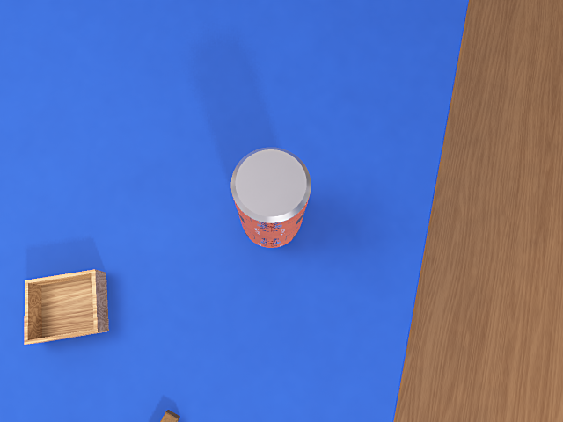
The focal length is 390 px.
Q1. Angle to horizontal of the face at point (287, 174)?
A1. Approx. 0°.

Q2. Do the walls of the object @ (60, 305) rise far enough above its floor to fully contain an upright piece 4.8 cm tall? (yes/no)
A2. No.

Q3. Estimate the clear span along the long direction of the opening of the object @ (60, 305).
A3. Approx. 6.1 cm.

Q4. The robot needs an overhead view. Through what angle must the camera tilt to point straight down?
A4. Approx. 16°.

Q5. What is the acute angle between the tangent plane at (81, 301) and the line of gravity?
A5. Approx. 90°.

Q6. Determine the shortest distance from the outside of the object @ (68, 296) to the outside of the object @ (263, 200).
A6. Approx. 15.2 cm.

